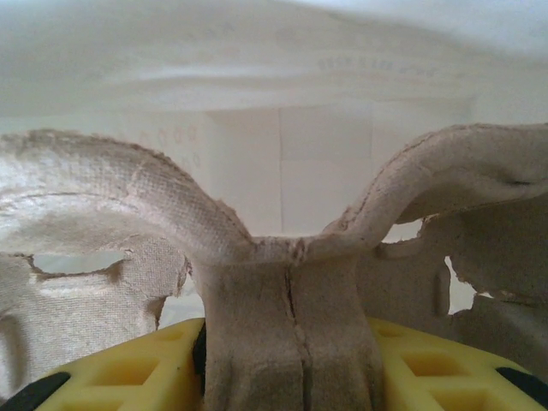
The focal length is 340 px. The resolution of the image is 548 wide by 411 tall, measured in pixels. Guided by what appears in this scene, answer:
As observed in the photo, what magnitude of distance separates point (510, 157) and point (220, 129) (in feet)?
0.834

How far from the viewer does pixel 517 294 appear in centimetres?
10.0

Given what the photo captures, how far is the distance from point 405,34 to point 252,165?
16.0cm

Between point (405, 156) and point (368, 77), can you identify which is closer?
point (405, 156)

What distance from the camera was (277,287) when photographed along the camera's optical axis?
67mm

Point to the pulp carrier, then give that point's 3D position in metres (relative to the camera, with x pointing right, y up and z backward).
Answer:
[287,283], at (0.002, -0.016, -0.067)

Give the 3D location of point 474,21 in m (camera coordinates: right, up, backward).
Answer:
(0.144, 0.133, -0.241)

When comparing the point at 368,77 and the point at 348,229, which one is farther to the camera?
the point at 368,77

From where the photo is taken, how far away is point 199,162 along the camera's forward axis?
309 millimetres

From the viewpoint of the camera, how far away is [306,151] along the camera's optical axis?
285 mm

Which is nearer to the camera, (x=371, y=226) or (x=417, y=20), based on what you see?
(x=371, y=226)

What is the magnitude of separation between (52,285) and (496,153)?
11.9 cm

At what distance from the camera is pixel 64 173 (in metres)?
0.064

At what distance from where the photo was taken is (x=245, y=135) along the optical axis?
29.5cm

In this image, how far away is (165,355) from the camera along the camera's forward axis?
6.6cm

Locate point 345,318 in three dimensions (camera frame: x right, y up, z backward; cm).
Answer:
(1.4, -2.3, -6.7)

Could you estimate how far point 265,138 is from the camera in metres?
0.292
